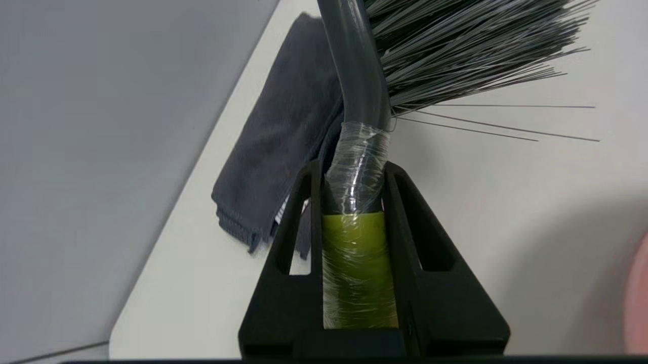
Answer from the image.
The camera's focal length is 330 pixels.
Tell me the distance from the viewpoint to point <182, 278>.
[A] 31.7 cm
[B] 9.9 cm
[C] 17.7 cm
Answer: A
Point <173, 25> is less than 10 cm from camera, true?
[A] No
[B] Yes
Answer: A
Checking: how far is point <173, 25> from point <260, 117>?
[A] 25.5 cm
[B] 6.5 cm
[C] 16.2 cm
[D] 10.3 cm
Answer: D
